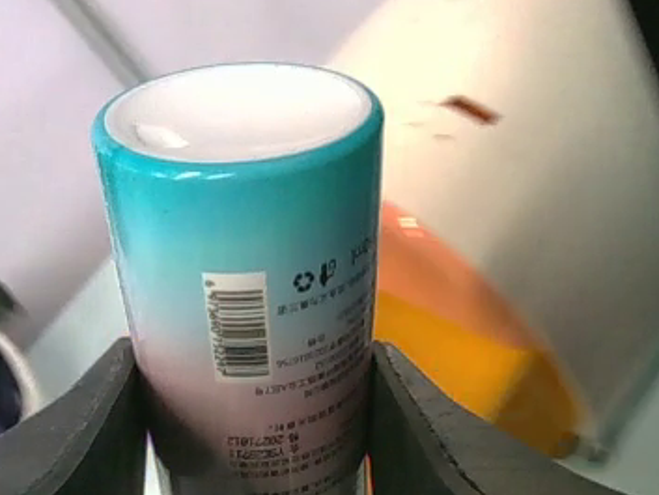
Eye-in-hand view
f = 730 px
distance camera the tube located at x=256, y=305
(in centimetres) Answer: 10
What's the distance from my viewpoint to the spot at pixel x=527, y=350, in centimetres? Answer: 30
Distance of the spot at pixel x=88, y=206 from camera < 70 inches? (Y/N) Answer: Y
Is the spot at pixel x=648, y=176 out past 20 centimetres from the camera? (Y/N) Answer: Y
